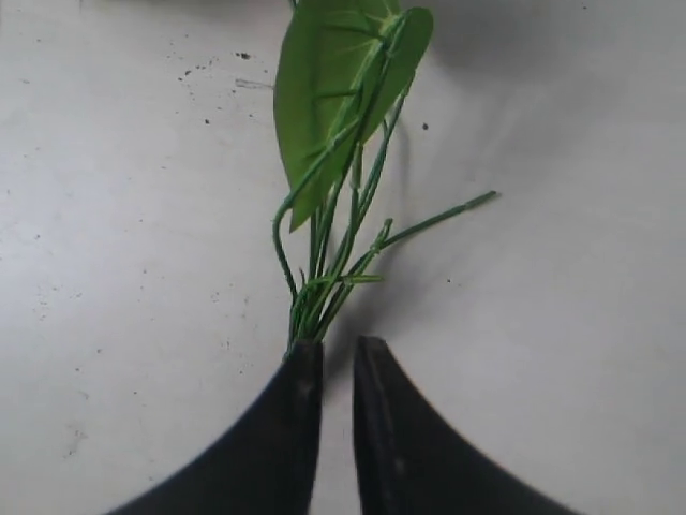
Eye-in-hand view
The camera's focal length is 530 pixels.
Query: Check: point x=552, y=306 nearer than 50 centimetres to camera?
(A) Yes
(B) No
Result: (A)
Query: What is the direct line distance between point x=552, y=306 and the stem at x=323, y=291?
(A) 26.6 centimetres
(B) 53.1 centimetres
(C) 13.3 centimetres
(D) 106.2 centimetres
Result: (C)
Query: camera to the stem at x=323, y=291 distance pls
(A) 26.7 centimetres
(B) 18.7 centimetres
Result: (A)
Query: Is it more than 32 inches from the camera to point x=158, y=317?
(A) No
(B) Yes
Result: (A)
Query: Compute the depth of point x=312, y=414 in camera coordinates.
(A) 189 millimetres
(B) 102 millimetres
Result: (B)
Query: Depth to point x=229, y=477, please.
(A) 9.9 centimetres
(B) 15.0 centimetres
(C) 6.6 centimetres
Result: (C)
